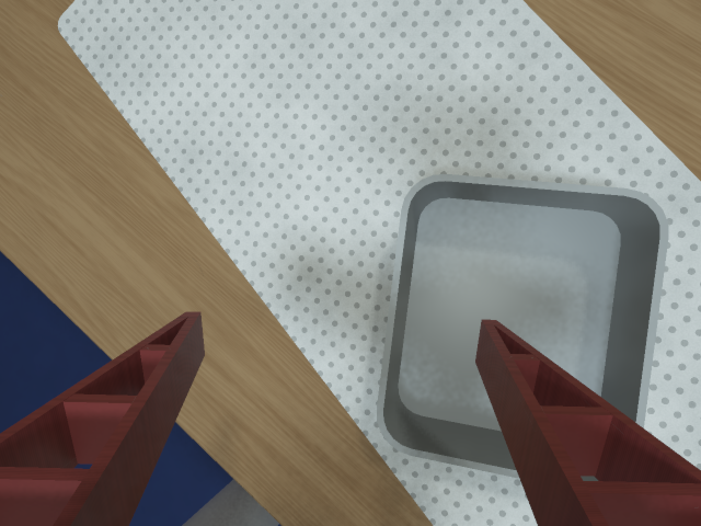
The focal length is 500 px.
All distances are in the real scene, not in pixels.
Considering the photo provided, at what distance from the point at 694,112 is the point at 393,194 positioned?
0.486ft

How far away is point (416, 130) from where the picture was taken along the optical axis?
26.9cm

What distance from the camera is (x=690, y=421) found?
0.239 meters

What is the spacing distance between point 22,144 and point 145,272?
12.4cm

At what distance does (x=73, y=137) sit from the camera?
31.8 cm

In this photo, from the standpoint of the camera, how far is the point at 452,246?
0.261 metres

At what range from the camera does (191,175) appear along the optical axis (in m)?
0.299

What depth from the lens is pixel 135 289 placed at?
306 millimetres

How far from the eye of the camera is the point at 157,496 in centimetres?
99.9

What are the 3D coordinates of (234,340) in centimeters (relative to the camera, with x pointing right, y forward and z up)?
(-6.7, 29.1, -4.5)

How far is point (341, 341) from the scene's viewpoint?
0.908 ft

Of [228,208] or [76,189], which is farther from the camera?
[76,189]

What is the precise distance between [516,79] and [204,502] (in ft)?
3.223

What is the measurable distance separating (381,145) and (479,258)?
80 millimetres

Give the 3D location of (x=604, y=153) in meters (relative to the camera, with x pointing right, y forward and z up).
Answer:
(0.125, 0.249, 0.054)
